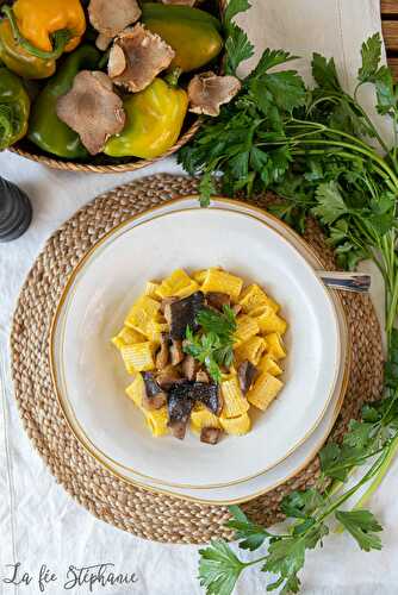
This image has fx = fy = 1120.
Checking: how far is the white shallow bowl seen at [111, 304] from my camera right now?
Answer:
approx. 113.4 centimetres
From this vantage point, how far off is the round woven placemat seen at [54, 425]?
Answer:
approx. 116.3 centimetres
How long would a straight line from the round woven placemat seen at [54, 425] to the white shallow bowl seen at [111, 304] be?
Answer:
approx. 14.4 centimetres
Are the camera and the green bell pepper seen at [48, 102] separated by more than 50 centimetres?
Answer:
yep
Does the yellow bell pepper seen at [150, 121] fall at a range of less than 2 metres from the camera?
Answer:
yep
